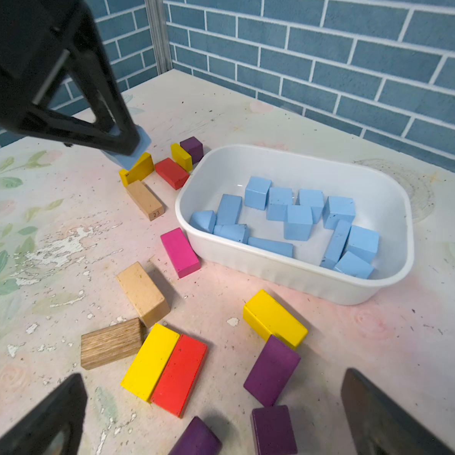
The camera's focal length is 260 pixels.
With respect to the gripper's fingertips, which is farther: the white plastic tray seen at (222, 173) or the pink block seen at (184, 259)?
the white plastic tray
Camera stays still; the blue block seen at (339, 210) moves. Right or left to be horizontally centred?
left
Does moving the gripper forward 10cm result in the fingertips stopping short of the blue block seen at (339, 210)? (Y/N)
Y
